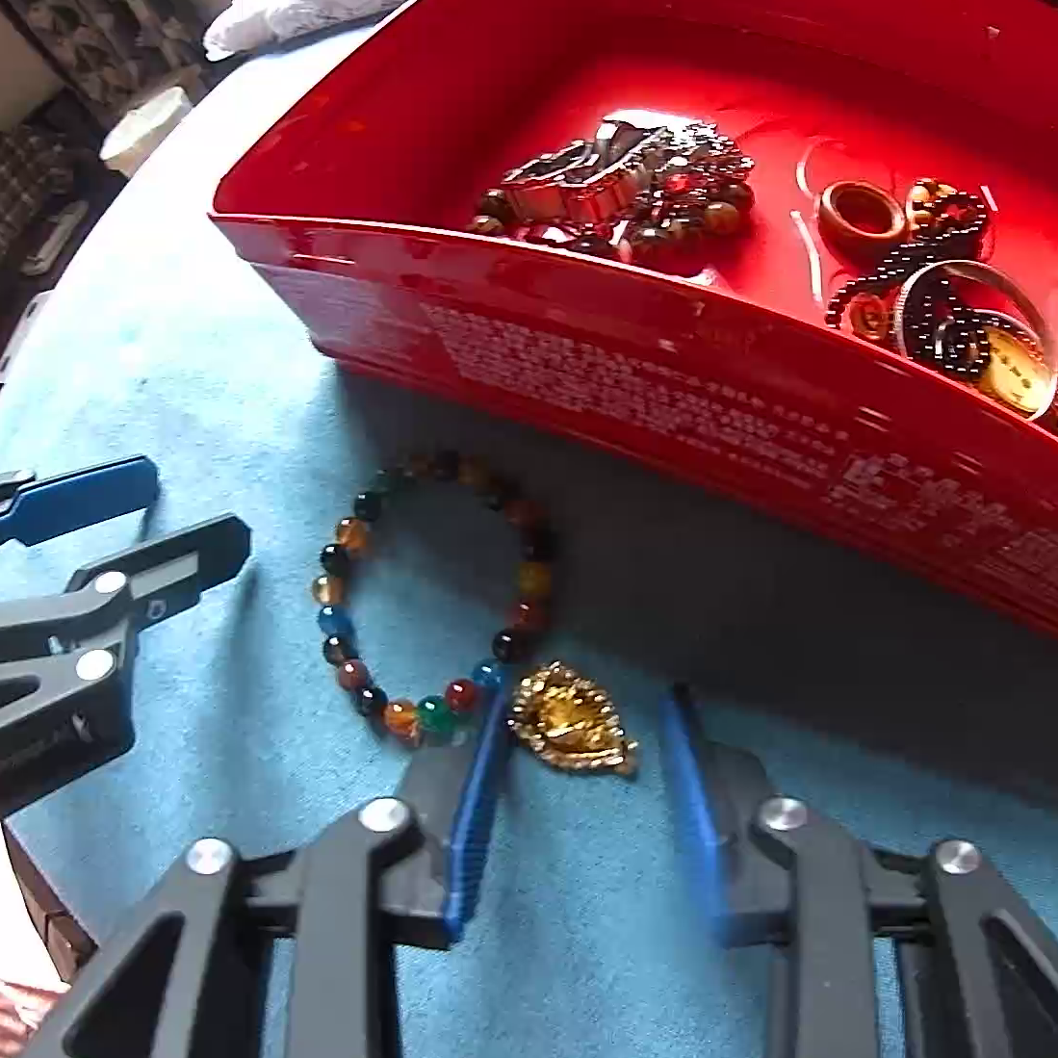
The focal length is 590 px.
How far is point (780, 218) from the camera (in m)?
0.150
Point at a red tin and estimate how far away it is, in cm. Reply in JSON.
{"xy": [775, 394], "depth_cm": 8.4}
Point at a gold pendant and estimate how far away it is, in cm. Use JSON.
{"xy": [573, 721], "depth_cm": 12.3}
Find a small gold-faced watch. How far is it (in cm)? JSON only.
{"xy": [1016, 370], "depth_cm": 12.2}
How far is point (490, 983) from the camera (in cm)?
11.3
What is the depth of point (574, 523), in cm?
13.6
